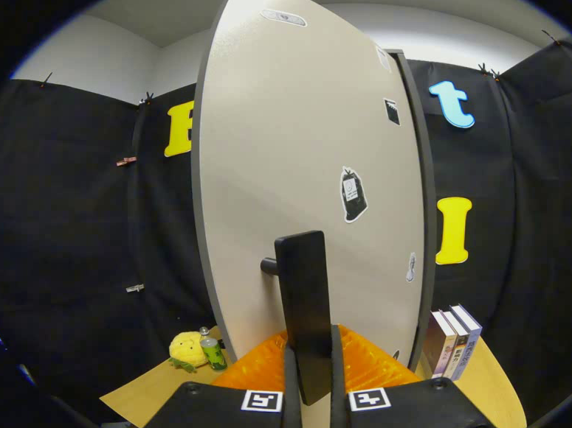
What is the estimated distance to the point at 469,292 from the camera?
741mm

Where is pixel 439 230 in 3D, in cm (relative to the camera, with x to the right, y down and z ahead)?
(56.8, 6.4, 76.9)

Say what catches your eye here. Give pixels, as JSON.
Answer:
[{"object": "wooden table", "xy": [496, 386]}, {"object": "shoe cabinet door", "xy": [296, 172]}]

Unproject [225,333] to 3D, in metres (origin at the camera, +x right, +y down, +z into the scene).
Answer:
(-0.038, 0.080, 0.124)

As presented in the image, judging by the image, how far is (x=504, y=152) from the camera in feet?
2.177

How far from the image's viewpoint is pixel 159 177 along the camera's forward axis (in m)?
0.973

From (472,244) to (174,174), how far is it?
126.9 cm

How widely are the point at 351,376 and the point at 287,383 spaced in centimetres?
2.8

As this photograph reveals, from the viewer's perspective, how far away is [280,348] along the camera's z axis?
11.1 cm

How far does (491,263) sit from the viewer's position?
711 millimetres

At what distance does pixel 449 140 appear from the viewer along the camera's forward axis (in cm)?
73.0

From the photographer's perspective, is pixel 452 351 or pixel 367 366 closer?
pixel 367 366

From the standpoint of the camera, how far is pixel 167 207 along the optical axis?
97.0cm

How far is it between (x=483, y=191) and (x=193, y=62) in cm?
151.8

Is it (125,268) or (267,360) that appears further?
(125,268)

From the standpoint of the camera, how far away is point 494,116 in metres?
0.660

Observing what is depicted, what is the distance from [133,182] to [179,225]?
1.155 ft

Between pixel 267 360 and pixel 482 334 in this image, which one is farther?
pixel 482 334
